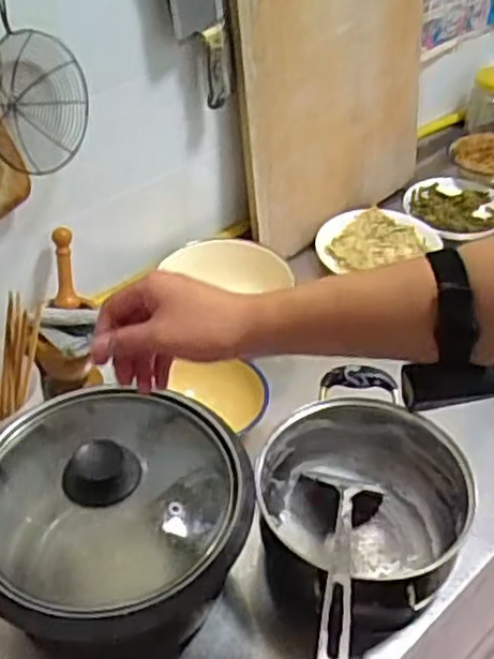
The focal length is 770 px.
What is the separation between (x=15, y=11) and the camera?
0.79 meters

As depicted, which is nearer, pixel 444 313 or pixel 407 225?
pixel 444 313

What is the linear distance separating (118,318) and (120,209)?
19.78 inches

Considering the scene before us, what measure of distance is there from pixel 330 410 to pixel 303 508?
0.12m

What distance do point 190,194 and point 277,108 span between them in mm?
170

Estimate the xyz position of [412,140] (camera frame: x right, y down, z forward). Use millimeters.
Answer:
(293, -335, 1346)

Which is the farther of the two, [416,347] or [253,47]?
[253,47]

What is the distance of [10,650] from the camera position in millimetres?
803

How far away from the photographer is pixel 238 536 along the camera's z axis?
70.3 cm

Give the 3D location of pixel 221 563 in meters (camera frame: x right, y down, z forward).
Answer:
(-0.023, 0.206, 0.690)

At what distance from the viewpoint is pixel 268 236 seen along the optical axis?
1.18 m

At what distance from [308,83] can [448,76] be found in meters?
0.42

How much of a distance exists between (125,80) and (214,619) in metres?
0.61

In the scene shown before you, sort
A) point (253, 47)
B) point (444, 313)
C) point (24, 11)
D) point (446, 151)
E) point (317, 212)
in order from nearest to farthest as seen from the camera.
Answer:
point (444, 313) < point (24, 11) < point (253, 47) < point (317, 212) < point (446, 151)

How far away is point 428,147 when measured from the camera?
1.41 metres

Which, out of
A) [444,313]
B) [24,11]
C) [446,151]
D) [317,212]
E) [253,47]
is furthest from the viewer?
[446,151]

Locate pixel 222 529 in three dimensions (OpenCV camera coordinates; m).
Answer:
(-0.022, 0.181, 0.705)

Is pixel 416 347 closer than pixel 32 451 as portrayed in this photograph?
Yes

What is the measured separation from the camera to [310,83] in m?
1.06

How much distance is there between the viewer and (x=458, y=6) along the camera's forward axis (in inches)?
50.15

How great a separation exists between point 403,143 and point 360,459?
637 millimetres

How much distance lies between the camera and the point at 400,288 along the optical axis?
0.52 metres

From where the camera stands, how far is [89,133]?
3.005ft
